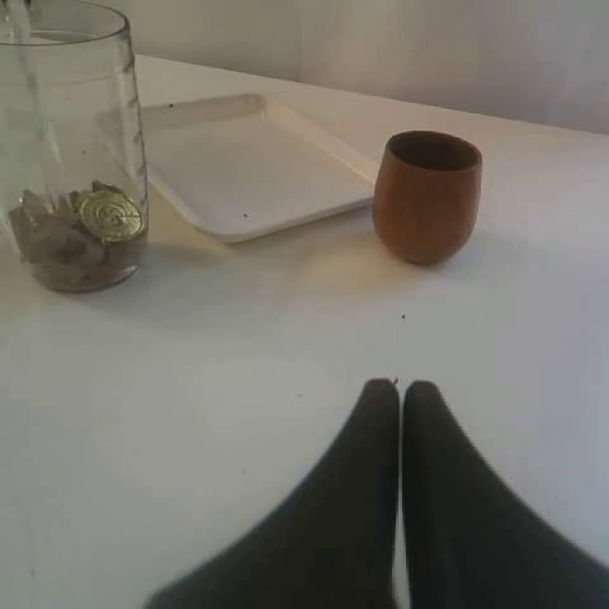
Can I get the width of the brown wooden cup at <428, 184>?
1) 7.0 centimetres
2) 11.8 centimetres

1) 7.0 centimetres

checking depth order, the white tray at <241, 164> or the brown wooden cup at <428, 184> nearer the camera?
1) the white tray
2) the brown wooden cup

2) the brown wooden cup

